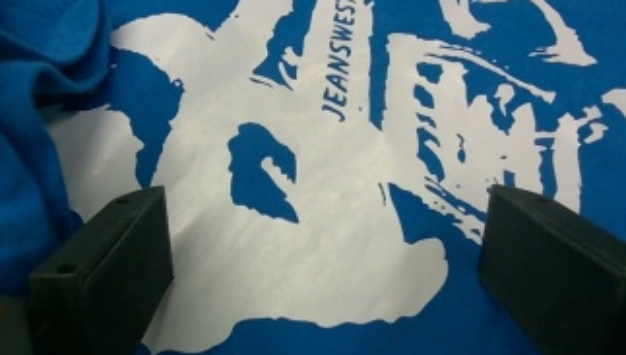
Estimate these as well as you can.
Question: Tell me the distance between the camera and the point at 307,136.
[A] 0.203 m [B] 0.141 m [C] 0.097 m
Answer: B

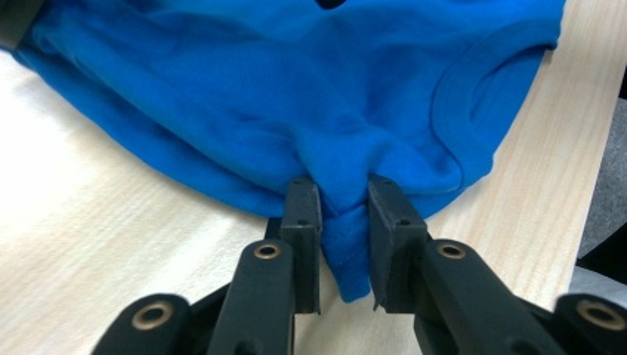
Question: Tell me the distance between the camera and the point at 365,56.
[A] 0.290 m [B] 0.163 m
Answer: B

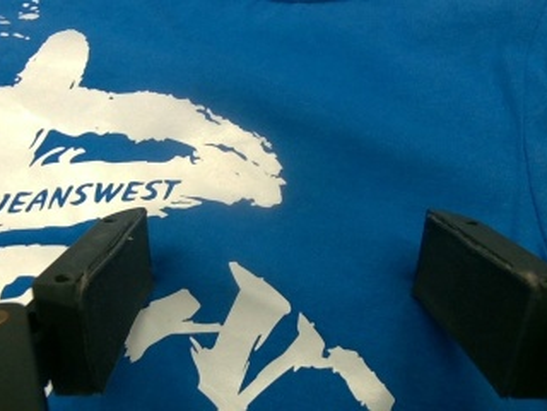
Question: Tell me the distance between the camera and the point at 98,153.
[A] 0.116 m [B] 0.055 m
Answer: A

